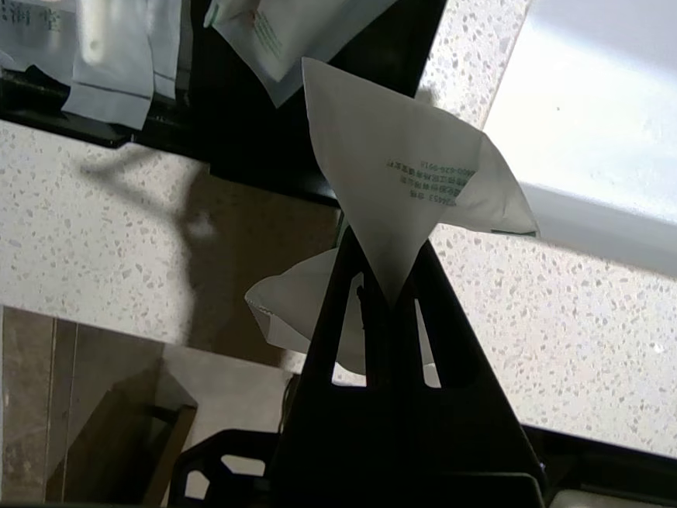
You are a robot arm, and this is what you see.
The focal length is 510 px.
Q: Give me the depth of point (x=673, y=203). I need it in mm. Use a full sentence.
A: Point (x=673, y=203) lies at roughly 418 mm from the camera.
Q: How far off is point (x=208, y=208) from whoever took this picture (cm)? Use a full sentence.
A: Relative to the camera, point (x=208, y=208) sits at a depth of 28.9 cm.
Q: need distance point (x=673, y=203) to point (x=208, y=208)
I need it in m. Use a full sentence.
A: distance from point (x=673, y=203) to point (x=208, y=208) is roughly 0.378 m
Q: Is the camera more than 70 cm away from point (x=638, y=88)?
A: No
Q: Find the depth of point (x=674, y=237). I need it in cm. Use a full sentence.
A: The z-distance from the camera to point (x=674, y=237) is 39.0 cm.
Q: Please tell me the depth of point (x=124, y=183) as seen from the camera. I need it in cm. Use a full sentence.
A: Seen from the camera, point (x=124, y=183) lies at a depth of 28.3 cm.
